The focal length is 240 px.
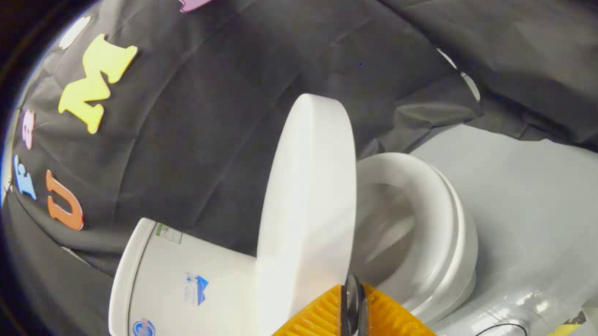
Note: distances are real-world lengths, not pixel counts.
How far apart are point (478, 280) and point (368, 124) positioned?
79.7 cm

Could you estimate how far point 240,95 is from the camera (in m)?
0.799

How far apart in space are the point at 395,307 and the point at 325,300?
1.52 inches

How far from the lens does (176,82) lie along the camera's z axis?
699mm

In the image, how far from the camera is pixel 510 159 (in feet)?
1.728

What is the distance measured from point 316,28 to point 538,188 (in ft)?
3.057

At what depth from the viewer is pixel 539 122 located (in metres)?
0.427

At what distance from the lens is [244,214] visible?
1.049 meters

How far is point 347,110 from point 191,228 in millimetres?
924

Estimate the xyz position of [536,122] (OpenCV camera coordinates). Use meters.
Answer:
(0.731, -0.210, 0.441)

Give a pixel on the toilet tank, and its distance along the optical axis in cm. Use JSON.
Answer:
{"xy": [184, 292], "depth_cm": 36.8}

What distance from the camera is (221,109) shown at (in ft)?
2.645

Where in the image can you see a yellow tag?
[565,329]

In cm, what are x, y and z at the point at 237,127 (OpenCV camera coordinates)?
(-23.8, -17.6, 85.6)

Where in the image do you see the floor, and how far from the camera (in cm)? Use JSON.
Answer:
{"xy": [549, 204], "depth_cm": 33.8}

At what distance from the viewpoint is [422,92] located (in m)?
0.834

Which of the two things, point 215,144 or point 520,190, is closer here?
point 520,190

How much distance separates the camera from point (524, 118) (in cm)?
49.6

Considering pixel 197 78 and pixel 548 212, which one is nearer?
pixel 548 212

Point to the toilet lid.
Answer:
[304,213]

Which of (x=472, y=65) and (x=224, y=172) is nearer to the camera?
(x=472, y=65)
